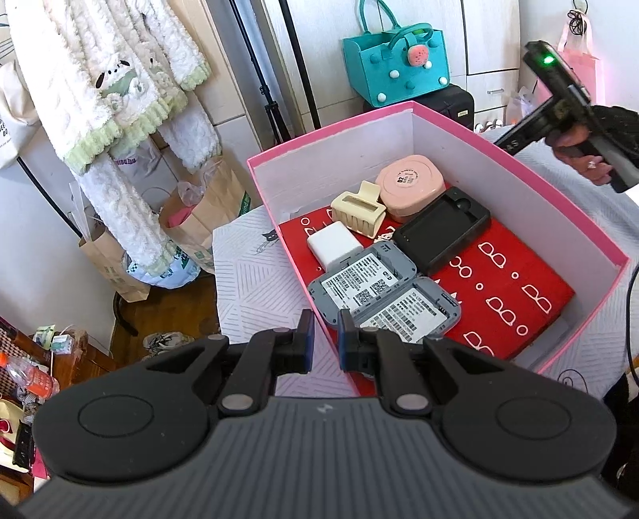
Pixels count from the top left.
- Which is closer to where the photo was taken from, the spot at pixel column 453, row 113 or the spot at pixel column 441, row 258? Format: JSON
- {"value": "spot at pixel column 441, row 258"}
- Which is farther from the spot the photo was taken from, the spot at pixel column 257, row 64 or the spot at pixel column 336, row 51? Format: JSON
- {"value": "spot at pixel column 257, row 64"}
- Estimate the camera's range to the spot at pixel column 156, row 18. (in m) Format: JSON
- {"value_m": 0.541}
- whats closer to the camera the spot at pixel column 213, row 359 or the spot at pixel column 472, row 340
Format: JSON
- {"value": "spot at pixel column 213, row 359"}
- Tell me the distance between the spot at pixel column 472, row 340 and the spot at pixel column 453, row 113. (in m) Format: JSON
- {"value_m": 0.856}
